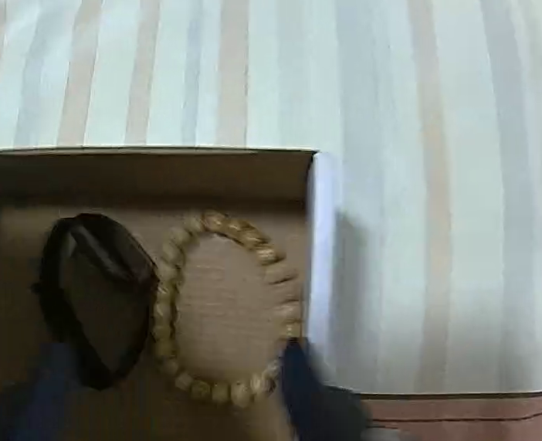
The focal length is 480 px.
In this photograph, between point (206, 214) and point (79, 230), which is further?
point (206, 214)

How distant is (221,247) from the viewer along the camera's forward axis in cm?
21.0

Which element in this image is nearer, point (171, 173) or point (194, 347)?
point (171, 173)

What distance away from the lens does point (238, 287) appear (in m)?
0.21

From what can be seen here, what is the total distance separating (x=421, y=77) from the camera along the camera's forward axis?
21.7 cm

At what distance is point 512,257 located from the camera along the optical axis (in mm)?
202

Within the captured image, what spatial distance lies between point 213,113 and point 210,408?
0.14 meters

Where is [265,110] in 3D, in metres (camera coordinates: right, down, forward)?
(-0.002, -0.052, 0.222)

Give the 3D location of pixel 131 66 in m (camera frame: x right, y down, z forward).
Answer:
(-0.070, -0.081, 0.231)

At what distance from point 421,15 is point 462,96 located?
0.153 ft

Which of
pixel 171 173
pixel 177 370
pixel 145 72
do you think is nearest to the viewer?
pixel 171 173

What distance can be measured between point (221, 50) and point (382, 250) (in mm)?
124

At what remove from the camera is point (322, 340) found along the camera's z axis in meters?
0.13

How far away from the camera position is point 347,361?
20.1cm

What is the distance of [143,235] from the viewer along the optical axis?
213mm

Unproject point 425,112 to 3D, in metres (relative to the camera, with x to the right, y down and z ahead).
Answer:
(0.075, -0.050, 0.215)

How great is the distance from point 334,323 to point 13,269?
160 millimetres

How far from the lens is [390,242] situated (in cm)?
20.8

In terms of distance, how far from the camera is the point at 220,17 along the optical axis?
231 millimetres

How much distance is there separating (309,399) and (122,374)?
0.408ft

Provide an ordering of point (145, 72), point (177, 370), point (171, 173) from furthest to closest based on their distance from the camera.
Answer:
point (145, 72)
point (177, 370)
point (171, 173)

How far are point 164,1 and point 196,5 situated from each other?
0.02 metres

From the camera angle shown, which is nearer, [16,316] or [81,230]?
[81,230]
